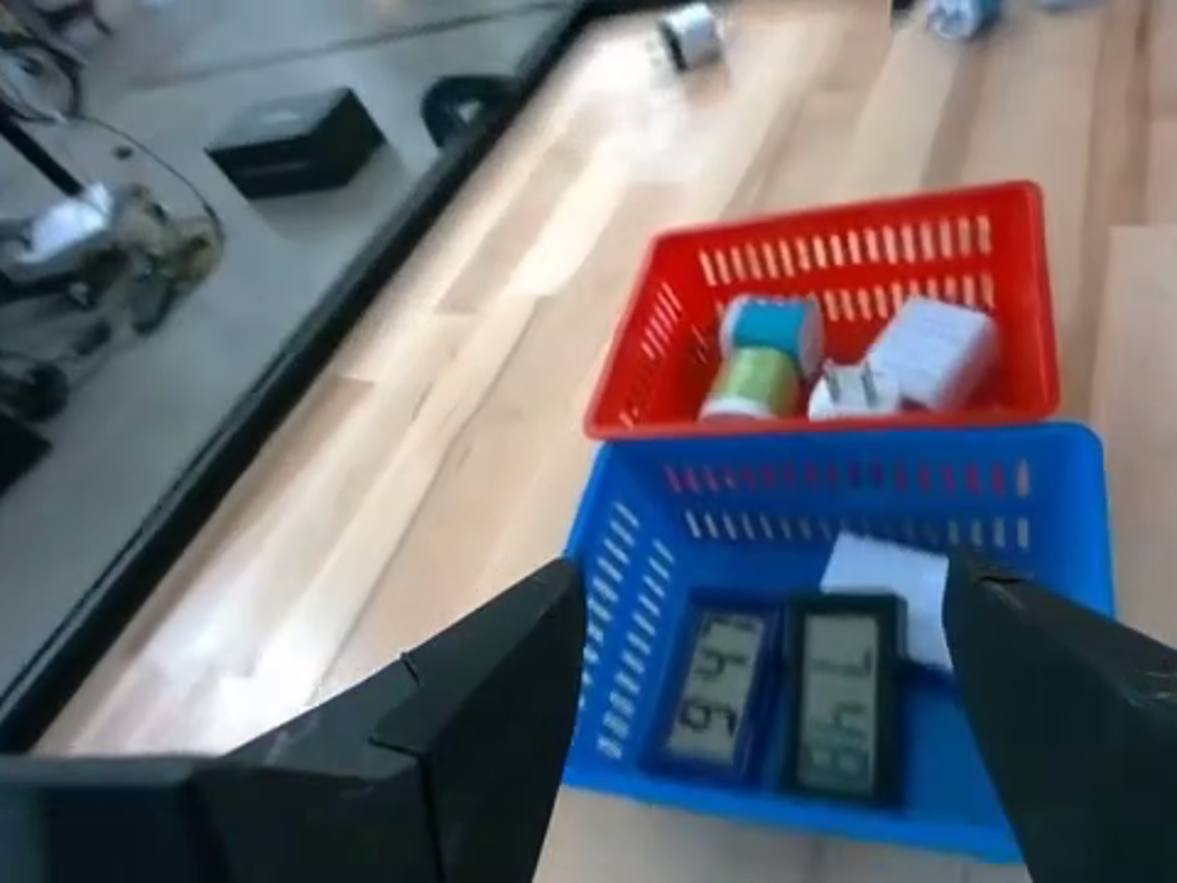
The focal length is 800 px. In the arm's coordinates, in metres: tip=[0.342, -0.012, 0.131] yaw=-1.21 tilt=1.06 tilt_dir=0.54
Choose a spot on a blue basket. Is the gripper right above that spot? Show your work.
Blue basket: pixel (709, 513)
Going straight down, the gripper lands at: (893, 830)
Error right in the picture ≈ -0.048 m
Error up in the picture ≈ 0.109 m
Picture right, in the arm's axes = (cos(yaw), sin(yaw)) = (cos(-1.21), sin(-1.21)) = (0.353, -0.936)
Picture up, in the arm's axes = (-sin(yaw), cos(yaw)) = (0.936, 0.353)
Move = error right · picture right + error up · picture up = -0.048 · (0.353, -0.936) + 0.109 · (0.936, 0.353) = (0.085, 0.083) m
New position = tip + move = (0.342, -0.012) + (0.085, 0.083) = (0.427, 0.071) m
Distance to move = √(0.085² + 0.083²) = 0.119 m
Lined up (within 0.02 m)? 0.119 ≥ 0.02, so no
